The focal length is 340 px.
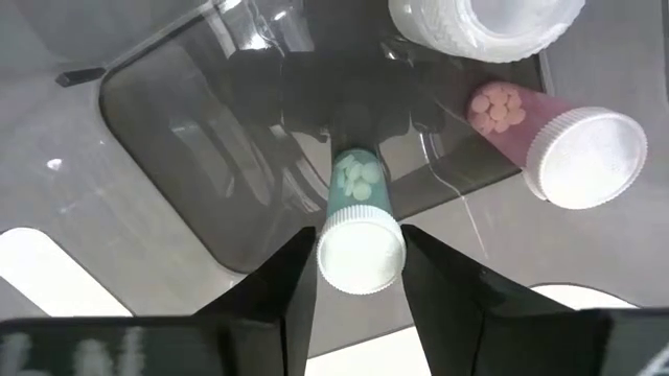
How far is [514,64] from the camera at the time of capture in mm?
129

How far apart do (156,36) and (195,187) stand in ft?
0.21

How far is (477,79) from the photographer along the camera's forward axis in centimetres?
13.2

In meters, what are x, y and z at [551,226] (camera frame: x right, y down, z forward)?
(0.106, 0.019, 0.163)

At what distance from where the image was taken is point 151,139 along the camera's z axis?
0.15 meters

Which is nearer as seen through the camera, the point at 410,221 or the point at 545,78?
the point at 545,78

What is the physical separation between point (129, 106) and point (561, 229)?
0.672 ft

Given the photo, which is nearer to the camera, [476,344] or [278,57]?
[476,344]

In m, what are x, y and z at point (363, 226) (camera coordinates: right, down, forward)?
(0.008, 0.010, 0.092)

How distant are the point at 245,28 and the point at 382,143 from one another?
2.74 inches

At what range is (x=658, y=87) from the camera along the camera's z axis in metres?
0.13

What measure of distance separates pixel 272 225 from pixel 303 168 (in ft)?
0.11

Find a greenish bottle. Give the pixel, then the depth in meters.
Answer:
(356, 226), 0.092 meters

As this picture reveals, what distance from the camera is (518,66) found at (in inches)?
5.11

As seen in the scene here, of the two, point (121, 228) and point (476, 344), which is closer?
point (476, 344)

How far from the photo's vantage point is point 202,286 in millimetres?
187

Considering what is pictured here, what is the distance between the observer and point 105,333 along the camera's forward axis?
1.42 inches

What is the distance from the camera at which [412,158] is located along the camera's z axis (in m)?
0.15
